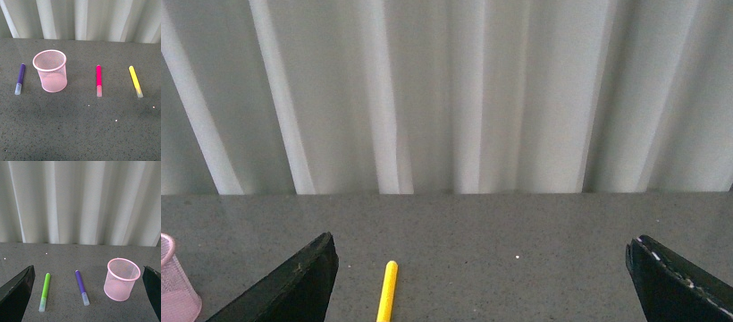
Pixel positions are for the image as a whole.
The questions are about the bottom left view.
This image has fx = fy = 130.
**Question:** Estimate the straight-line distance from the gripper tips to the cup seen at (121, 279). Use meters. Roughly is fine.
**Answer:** 0.27

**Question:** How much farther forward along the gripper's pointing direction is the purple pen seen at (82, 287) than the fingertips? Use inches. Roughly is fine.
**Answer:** 9

